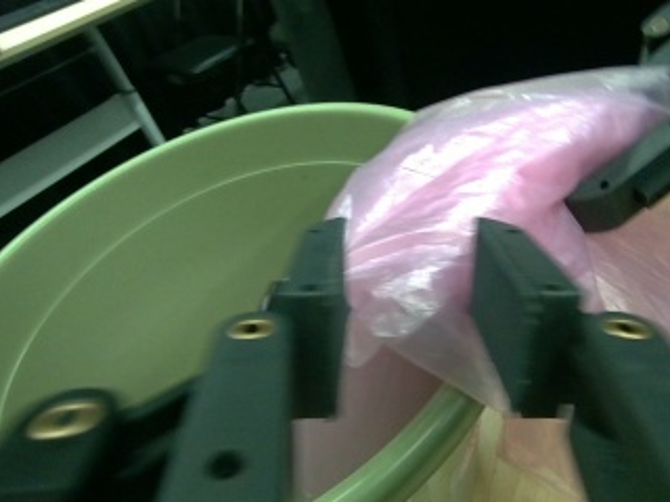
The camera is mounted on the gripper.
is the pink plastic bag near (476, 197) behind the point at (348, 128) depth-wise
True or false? False.
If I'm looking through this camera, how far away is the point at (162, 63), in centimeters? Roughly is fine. Approximately 190 centimeters.
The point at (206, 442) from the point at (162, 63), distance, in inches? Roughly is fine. Approximately 84 inches.
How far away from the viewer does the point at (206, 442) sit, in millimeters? Approximately 53 millimeters.
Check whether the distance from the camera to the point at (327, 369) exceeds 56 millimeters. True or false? True.
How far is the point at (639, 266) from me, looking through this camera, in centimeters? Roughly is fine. Approximately 15 centimeters.
